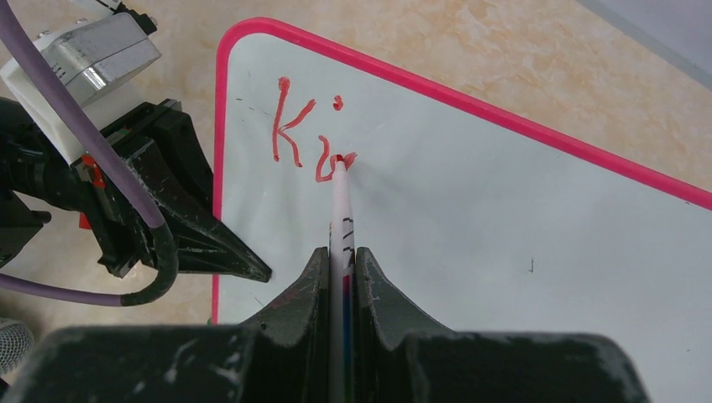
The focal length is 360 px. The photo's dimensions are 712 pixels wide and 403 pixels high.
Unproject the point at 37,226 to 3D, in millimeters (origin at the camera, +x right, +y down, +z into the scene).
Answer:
(-227, 16, 255)

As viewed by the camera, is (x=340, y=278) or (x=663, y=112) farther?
(x=663, y=112)

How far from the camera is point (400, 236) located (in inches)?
8.80

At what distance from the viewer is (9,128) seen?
0.216 meters

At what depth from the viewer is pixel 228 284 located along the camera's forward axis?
0.940 ft

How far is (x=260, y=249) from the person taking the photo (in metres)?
0.251

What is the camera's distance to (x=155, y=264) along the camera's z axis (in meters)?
0.243

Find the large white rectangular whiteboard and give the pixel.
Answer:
[504, 253]

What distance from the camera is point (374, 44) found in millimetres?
414

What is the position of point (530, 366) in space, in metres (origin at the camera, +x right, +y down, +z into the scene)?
(0.016, 0.015, 0.032)

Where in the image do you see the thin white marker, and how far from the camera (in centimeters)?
(341, 211), 15.7 centimeters

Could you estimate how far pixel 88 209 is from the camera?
0.208 metres

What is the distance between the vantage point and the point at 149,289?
0.203 metres

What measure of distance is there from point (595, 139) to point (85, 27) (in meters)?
0.465

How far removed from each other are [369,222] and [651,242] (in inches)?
5.98

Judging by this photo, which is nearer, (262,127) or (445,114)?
(445,114)

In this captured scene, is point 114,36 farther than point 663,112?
No

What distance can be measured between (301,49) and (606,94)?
409 mm

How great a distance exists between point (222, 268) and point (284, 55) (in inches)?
6.00
